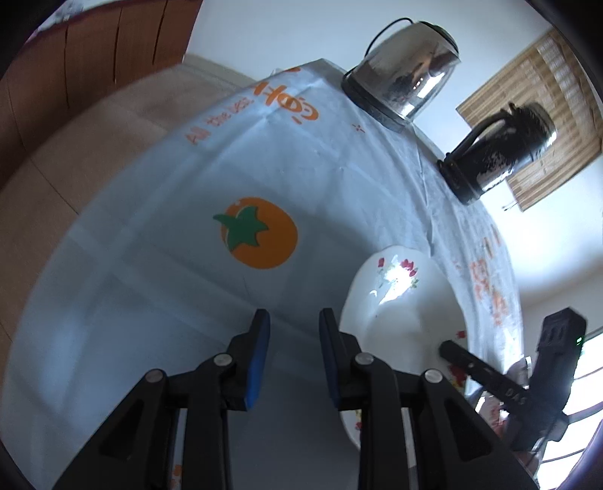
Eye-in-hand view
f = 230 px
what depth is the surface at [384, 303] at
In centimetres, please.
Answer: About 17.1 centimetres
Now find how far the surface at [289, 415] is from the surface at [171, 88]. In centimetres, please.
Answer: About 198.9 centimetres
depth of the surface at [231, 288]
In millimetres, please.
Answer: About 129 millimetres
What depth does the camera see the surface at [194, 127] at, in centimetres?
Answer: About 15.9 centimetres
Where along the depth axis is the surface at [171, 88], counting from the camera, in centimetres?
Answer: About 120.7 centimetres
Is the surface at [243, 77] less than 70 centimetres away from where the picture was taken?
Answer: Nope
